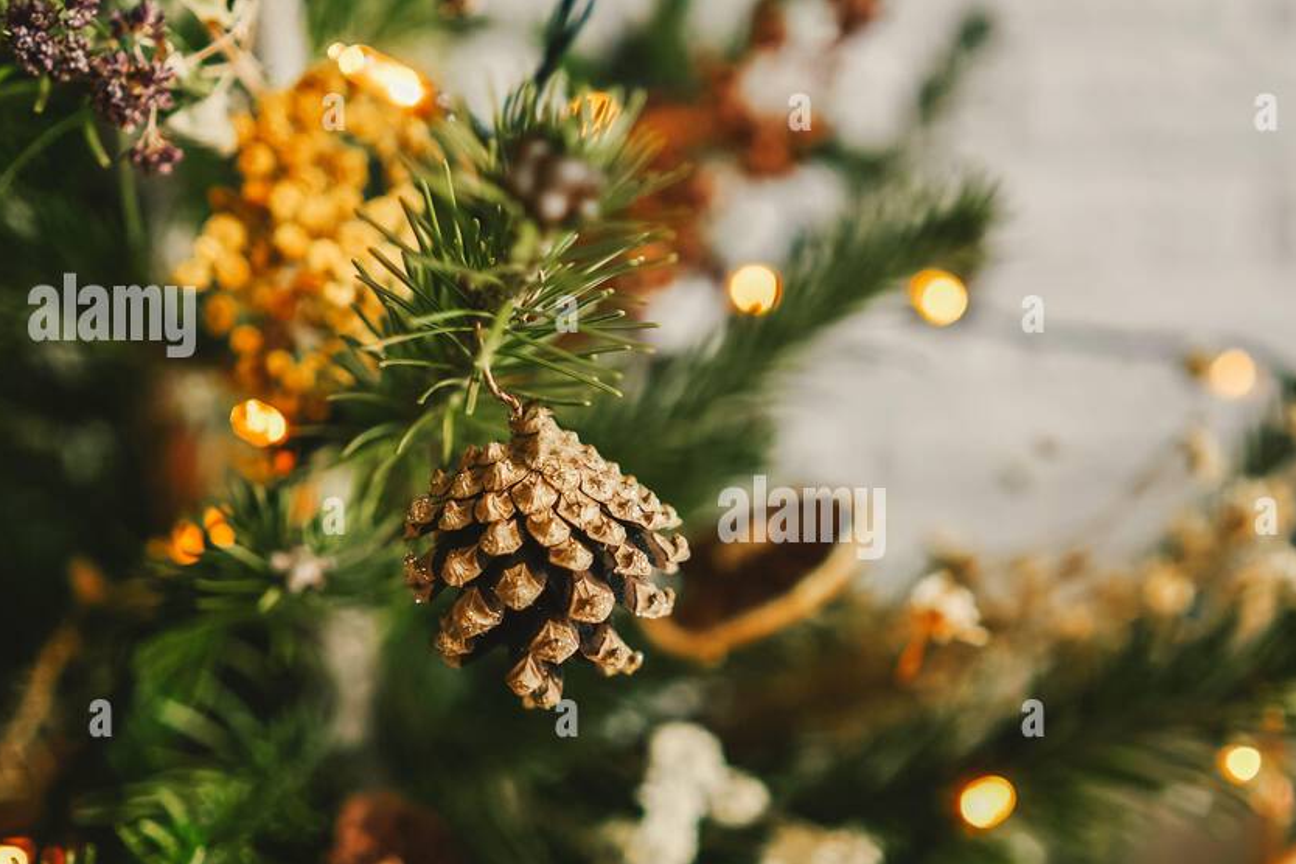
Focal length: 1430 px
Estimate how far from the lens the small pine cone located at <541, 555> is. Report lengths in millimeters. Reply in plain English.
The camera sees the small pine cone located at <541, 555> at a depth of 222 mm.
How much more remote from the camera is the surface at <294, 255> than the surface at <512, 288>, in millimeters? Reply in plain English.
The depth offset of the surface at <294, 255> relative to the surface at <512, 288> is 44 mm.
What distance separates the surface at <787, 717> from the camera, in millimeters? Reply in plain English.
In this image, the depth of the surface at <787, 717> is roughly 395 mm.
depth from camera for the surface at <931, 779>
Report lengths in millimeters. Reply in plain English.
The estimated depth of the surface at <931, 779> from the camera is 326 mm.
